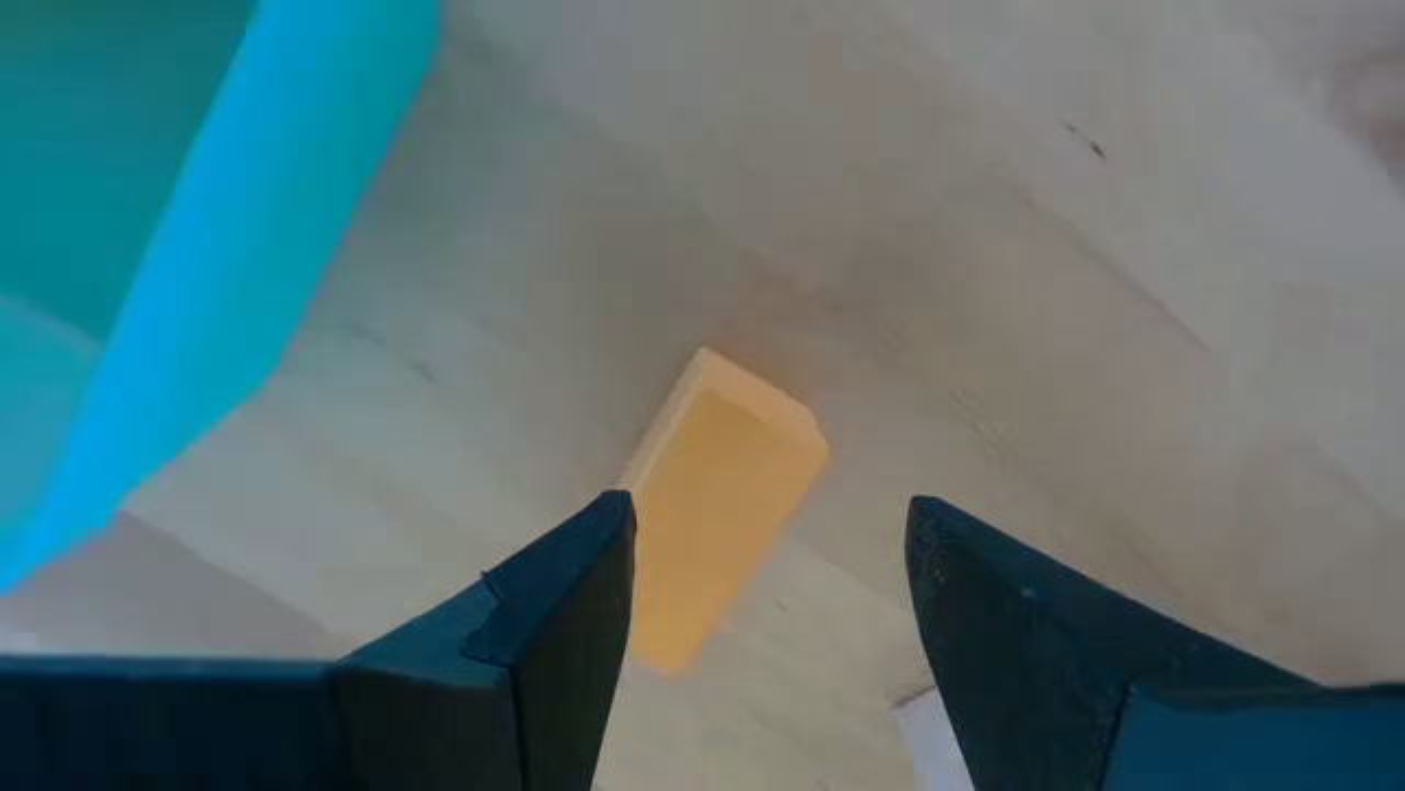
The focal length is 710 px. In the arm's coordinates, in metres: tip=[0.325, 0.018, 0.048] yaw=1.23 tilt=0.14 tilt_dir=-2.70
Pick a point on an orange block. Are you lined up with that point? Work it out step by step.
Orange block: pixel (718, 497)
Spot straight below the gripper: (776, 458)
Offset right in the picture: about -0.011 m
Offset up in the picture: about -0.008 m
Picture right, in the arm's axes = (cos(yaw), sin(yaw)) = (cos(1.23), sin(1.23)) = (0.334, 0.942)
Picture up, in the arm's axes = (-sin(yaw), cos(yaw)) = (-0.942, 0.334)
Move = offset right * picture right + offset up * picture up = -0.011 * (0.334, 0.942) + (-0.008) * (-0.942, 0.334) = (0.004, -0.013) m
Goal = tip + move = (0.325, 0.018) + (0.004, -0.013) = (0.329, 0.005) m
Distance to move = sqrt(0.004^2 + (-0.013)^2) = 0.014 m
Lined up (within 0.02 m)? 0.014 < 0.02, so yes
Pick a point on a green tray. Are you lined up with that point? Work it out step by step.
Green tray: pixel (198, 264)
Spot straight below the gripper: (776, 458)
Offset right in the picture: about -0.085 m
Offset up in the picture: about 0.040 m
Picture right, in the arm's axes = (cos(yaw), sin(yaw)) = (cos(1.23), sin(1.23)) = (0.334, 0.942)
Picture up, in the arm's axes = (-sin(yaw), cos(yaw)) = (-0.942, 0.334)
Move = offset right * picture right + offset up * picture up = -0.085 * (0.334, 0.942) + 0.040 * (-0.942, 0.334) = (-0.066, -0.067) m
Goal = tip + move = (0.325, 0.018) + (-0.066, -0.067) = (0.259, -0.049) m
Distance to move = sqrt((-0.066)^2 + (-0.067)^2) = 0.094 m
Lined up (within 0.02 m)? 0.094 >= 0.02, so no
